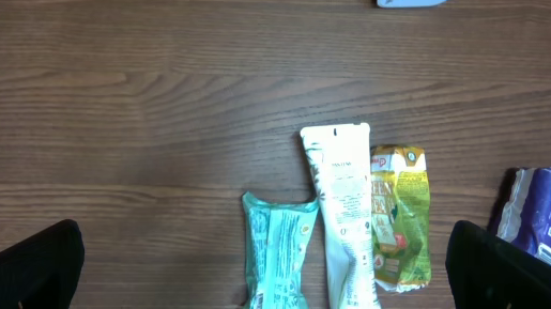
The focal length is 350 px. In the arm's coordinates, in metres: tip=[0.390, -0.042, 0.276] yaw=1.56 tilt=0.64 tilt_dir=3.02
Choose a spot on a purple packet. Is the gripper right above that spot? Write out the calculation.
Purple packet: at (547, 222)
Spot straight below the gripper: (237, 195)
Gap right in the image ~ 0.299 m
Gap up in the image ~ -0.023 m
Image right, in the arm's axes = (cos(yaw), sin(yaw)) = (cos(1.56), sin(1.56)) = (0.011, 1.000)
Image up, in the arm's axes = (-sin(yaw), cos(yaw)) = (-1.000, 0.011)
Move = gap right * image right + gap up * image up = 0.299 * (0.011, 1.000) + (-0.023) * (-1.000, 0.011) = (0.026, 0.299) m
New position = tip + move = (0.390, -0.042) + (0.026, 0.299) = (0.416, 0.257) m
Length of the move = sqrt(0.026**2 + 0.299**2) = 0.300 m
Lined up (within 0.02 m)? 0.300 >= 0.02, so no
